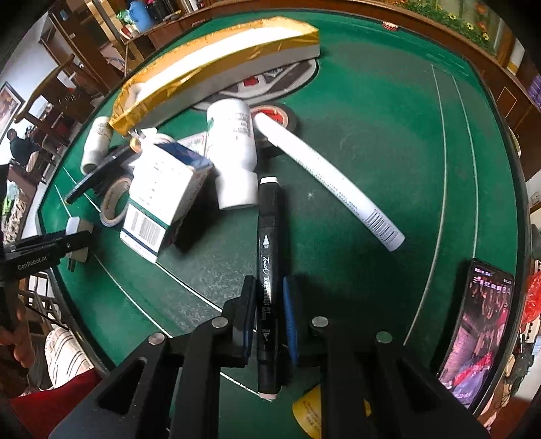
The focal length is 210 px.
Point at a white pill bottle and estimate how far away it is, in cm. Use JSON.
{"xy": [233, 149], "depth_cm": 13.1}
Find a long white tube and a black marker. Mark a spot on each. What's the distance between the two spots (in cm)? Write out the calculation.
Long white tube: pixel (325, 169), depth ≈ 13.6 cm
Black marker: pixel (268, 230), depth ≈ 12.6 cm
Offset across the image ≈ 5.7 cm
Depth offset = 13.6 - 12.6 = 1.0 cm
Straight-line distance = √(offset across the image² + depth offset²) = √(5.7² + 1.0²) = 5.8 cm
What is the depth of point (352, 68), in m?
0.195
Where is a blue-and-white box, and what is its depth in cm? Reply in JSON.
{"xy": [162, 199], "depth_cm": 11.2}
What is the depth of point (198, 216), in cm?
16.0
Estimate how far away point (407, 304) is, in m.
0.113
